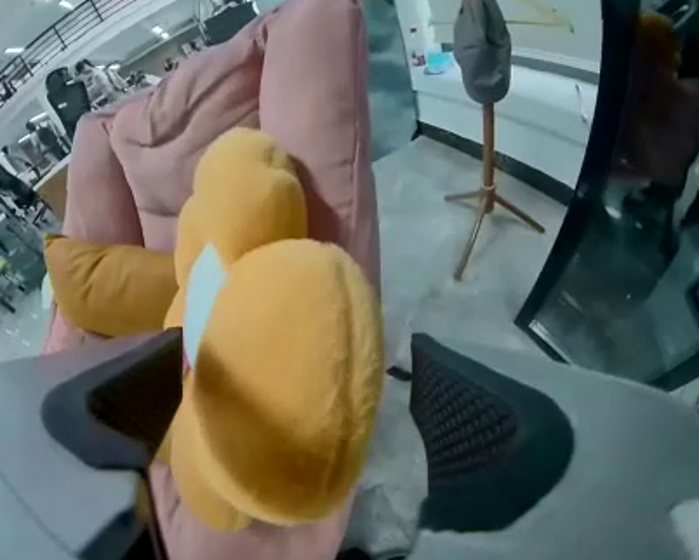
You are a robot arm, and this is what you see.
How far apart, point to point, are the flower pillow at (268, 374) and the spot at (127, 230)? 514 mm.
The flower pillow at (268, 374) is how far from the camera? 91 mm.
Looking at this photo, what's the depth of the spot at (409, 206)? 1110 mm.
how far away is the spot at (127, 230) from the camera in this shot 394 mm.
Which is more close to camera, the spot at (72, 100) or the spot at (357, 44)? The spot at (357, 44).
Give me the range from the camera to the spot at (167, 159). 284 mm.
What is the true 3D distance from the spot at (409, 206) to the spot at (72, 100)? 2646 mm.
